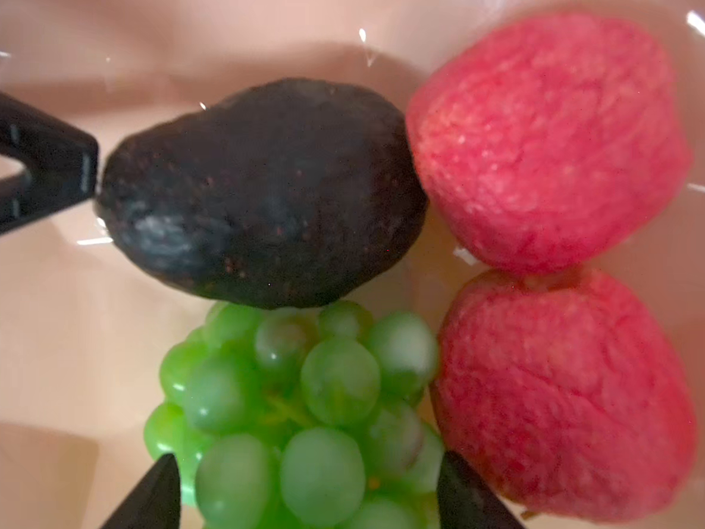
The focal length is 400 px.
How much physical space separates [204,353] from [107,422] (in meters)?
0.062

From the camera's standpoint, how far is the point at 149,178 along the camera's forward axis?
94 mm

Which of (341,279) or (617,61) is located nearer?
(617,61)

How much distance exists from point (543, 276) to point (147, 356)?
0.135 metres

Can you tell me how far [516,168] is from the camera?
9.1 centimetres

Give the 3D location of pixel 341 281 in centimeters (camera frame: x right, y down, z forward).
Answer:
(-0.4, 0.4, 11.1)

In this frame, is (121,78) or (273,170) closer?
(273,170)

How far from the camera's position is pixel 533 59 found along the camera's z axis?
0.088 metres

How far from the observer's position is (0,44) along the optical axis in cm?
10.4

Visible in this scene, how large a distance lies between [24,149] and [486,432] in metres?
0.131

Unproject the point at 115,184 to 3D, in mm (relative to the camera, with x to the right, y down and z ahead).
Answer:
(-61, -19, 95)

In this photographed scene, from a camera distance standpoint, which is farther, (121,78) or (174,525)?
(121,78)

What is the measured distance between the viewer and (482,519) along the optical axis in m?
0.077

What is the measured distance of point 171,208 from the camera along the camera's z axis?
93mm

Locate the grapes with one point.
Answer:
(311, 404)

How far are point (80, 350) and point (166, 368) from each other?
1.92 inches

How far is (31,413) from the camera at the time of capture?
12.9 centimetres

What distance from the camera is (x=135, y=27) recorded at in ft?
0.371

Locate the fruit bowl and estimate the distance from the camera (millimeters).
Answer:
[135, 3], 110 millimeters
